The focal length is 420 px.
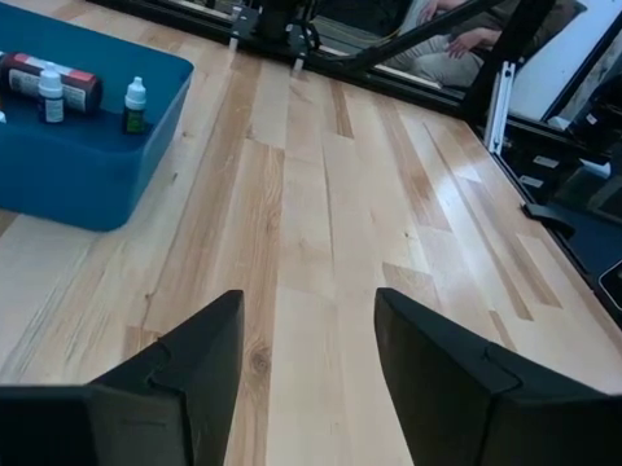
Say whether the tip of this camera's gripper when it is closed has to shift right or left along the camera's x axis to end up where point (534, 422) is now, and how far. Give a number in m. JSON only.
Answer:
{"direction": "right", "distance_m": 0.026}

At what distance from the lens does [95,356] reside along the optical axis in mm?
206

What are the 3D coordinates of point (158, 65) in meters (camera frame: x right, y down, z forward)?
(-0.135, -0.148, 0.359)

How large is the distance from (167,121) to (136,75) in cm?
9.5

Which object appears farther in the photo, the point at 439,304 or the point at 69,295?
the point at 439,304

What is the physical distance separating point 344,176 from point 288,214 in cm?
11.1

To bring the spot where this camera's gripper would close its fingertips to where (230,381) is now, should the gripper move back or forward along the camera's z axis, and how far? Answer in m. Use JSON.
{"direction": "back", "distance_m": 0.025}

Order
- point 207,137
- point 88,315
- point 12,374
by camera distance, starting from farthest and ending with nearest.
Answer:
1. point 207,137
2. point 88,315
3. point 12,374

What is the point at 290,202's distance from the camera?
0.38 meters

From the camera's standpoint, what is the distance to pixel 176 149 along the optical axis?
378 mm

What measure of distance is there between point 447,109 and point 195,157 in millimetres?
524

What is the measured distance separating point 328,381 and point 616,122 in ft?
2.57

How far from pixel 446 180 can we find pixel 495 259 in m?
0.14

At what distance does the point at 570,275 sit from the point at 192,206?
0.38 metres

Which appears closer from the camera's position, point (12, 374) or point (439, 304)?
point (12, 374)

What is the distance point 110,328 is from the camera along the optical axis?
22.1cm

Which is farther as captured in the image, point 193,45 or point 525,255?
point 193,45

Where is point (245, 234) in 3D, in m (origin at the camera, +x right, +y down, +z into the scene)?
(-0.051, 0.001, 0.321)

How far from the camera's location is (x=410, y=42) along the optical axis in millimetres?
689

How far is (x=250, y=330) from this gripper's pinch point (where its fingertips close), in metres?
0.15

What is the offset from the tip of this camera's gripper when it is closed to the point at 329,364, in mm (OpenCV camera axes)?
(10, 60, 147)

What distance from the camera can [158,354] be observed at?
0.07 m

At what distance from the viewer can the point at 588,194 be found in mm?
1545

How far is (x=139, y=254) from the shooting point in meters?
0.27

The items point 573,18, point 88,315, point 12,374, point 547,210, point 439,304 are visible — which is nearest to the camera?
point 12,374

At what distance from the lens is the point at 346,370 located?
0.26m

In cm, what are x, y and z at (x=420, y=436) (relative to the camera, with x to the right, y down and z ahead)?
(2.1, 3.9, 8.2)
